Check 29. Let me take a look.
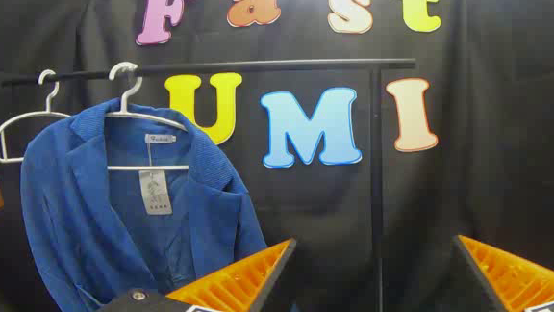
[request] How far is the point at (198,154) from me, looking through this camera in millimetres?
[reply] 515
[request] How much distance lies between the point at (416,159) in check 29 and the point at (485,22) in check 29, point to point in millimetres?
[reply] 645
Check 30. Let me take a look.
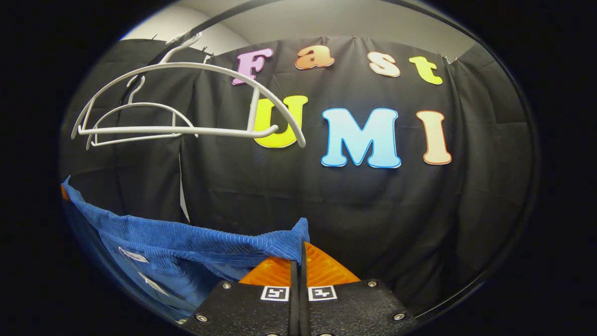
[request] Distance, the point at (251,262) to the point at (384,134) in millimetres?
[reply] 692
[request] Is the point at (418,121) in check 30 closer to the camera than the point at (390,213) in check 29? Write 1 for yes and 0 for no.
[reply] 1
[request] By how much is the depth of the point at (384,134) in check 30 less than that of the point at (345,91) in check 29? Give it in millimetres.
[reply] 438
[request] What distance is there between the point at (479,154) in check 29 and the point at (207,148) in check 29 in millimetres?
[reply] 862
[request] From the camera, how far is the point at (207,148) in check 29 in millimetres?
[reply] 525
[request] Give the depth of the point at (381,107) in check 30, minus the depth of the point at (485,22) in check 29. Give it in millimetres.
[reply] -210
